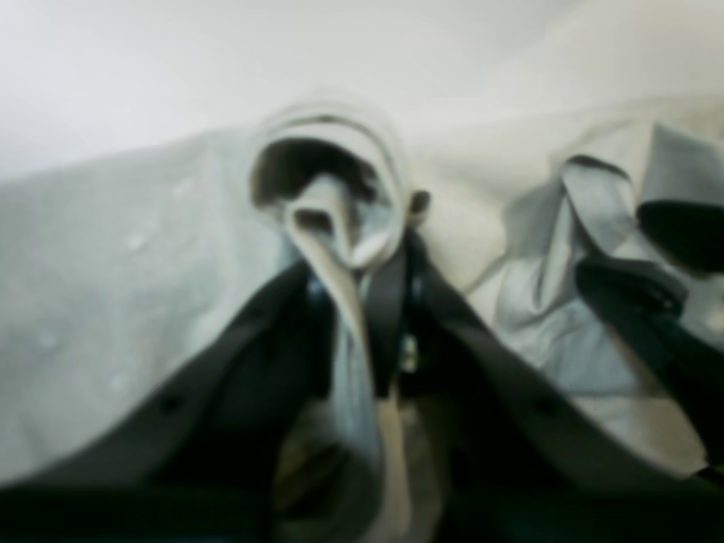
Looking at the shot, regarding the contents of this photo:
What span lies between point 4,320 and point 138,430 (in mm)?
137

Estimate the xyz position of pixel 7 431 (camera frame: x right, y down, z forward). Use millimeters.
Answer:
(-133, 60, 150)

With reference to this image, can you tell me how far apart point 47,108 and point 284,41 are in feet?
0.32

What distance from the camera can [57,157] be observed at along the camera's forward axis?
0.528 feet

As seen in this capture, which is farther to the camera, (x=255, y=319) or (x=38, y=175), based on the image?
(x=38, y=175)

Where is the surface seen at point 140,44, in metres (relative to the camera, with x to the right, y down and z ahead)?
(-0.089, -0.091, 0.164)

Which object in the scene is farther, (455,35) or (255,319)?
(455,35)

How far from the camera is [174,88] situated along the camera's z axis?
168 mm

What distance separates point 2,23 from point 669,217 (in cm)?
28.1

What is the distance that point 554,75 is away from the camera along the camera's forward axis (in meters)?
0.21

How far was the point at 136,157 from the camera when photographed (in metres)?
0.17

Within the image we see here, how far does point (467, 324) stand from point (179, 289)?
0.393ft

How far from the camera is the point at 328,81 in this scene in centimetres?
18.3

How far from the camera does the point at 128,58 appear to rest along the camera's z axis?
16.4 centimetres

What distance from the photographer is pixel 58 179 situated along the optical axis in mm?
162

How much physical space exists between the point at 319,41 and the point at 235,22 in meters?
0.04

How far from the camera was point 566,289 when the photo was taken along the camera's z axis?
17.2 centimetres

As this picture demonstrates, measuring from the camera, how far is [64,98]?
0.524 feet

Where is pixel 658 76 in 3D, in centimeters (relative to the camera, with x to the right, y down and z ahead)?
(15.8, -10.4, 21.7)

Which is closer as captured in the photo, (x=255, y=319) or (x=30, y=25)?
(x=255, y=319)

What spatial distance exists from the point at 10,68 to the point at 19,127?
0.02 metres
